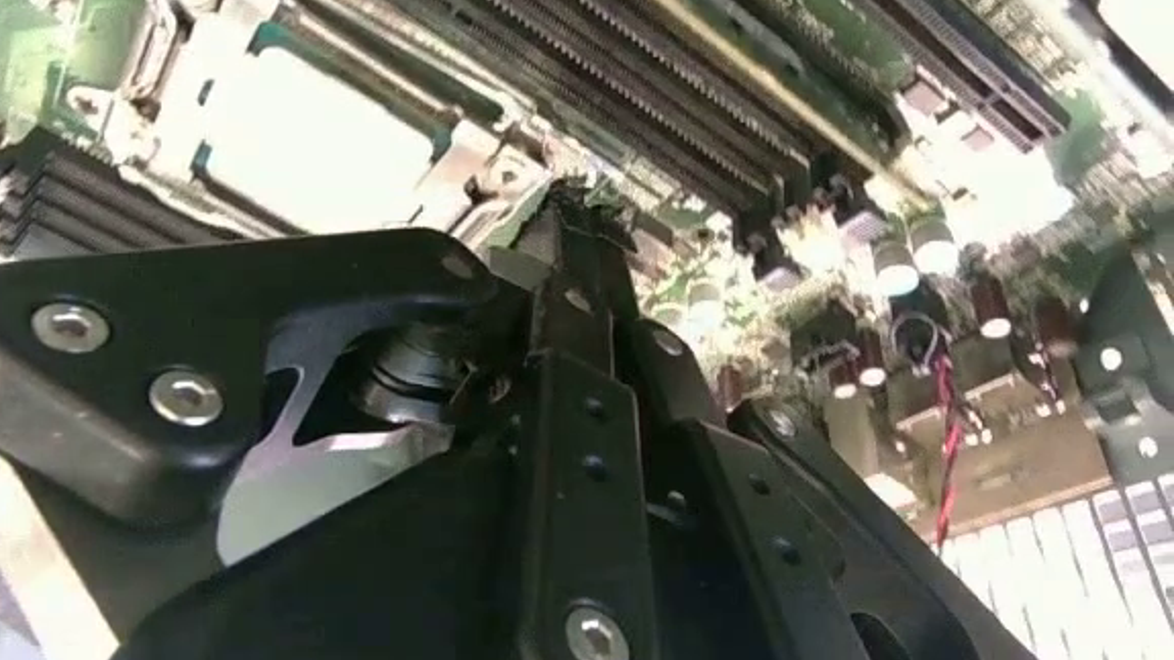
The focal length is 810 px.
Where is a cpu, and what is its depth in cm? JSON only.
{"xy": [309, 133], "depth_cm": 16.5}
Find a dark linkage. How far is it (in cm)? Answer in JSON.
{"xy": [574, 217], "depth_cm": 15.7}
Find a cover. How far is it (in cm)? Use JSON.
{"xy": [176, 43], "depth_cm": 15.7}
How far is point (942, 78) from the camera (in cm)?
13.3
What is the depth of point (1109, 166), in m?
0.15
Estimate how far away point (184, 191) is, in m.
0.19
